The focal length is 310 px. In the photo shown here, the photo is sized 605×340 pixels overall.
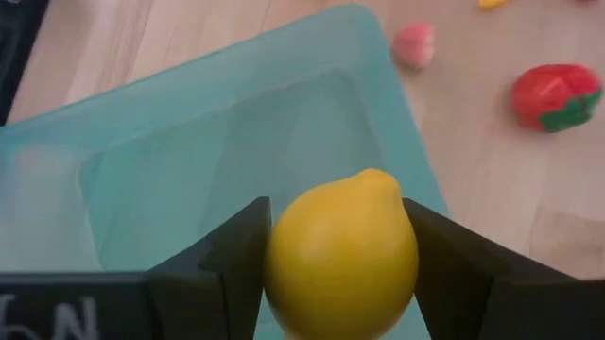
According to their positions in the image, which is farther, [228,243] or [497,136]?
[497,136]

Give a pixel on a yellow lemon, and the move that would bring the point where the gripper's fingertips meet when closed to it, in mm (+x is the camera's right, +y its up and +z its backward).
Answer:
[342, 254], offset (-1, -2, 36)

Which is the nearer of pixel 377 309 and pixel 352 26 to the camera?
pixel 377 309

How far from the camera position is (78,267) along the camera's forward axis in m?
0.22

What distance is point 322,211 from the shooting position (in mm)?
80

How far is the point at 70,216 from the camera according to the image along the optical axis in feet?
0.75

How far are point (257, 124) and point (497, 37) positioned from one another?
0.19 meters

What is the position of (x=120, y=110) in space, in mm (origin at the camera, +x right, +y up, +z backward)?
(-144, 45, -241)

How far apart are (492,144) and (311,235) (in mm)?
202

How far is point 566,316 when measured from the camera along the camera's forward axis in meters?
0.04

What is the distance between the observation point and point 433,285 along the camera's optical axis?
7.6 cm

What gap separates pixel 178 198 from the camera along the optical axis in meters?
0.23

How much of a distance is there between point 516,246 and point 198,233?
23.1 centimetres

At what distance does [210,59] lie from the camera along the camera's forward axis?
241 millimetres

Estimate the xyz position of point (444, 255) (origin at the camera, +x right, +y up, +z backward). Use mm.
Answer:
(34, -21, -72)

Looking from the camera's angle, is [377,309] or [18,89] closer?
[377,309]

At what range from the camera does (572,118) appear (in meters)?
0.19

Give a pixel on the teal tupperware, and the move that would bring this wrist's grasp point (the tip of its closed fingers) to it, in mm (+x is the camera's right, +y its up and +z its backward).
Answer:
[170, 179], offset (-111, 9, -125)

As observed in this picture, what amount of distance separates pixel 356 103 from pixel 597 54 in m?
0.18
